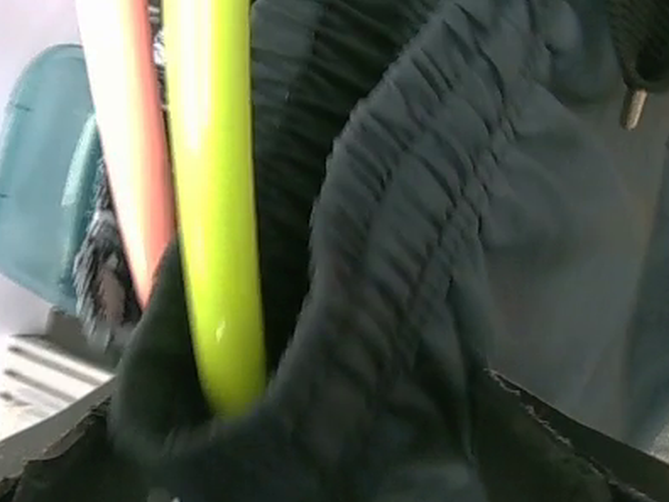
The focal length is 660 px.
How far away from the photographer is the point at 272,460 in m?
0.107

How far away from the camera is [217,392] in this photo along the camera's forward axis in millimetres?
106

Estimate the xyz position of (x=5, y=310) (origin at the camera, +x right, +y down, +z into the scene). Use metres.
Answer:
(-0.401, 0.072, 0.791)

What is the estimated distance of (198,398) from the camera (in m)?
0.107

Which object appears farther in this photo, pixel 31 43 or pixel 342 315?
pixel 31 43

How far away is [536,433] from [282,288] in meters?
0.049

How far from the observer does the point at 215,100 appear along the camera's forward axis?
0.301 ft

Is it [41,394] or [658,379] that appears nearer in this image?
[658,379]

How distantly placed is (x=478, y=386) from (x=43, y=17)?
777 mm

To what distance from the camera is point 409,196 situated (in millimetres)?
117

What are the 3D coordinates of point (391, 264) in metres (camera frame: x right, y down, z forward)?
(0.010, 0.002, 0.115)

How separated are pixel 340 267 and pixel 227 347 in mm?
23

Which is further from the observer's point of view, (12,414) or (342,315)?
(12,414)

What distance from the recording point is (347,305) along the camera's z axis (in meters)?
0.110

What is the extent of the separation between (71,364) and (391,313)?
2.391 feet

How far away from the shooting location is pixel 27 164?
0.732 metres

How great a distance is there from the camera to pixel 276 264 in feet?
0.383
